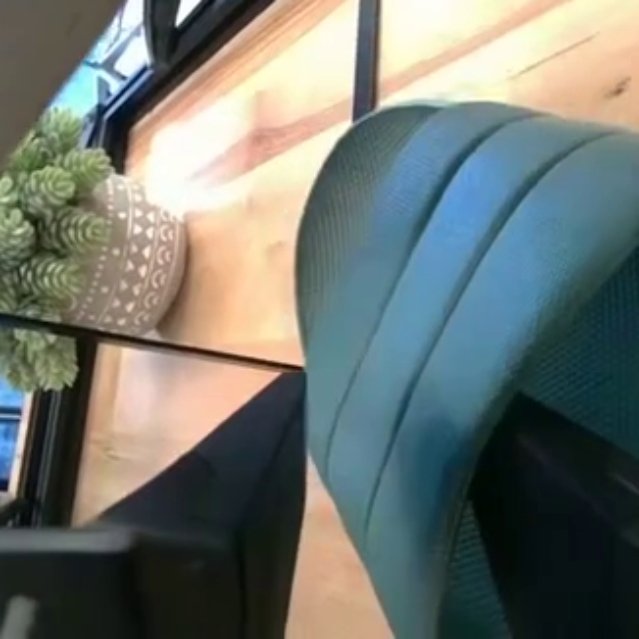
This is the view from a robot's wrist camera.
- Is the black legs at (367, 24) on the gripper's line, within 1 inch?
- no
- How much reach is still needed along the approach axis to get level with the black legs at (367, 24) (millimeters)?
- 197 millimeters
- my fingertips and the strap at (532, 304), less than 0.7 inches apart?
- no
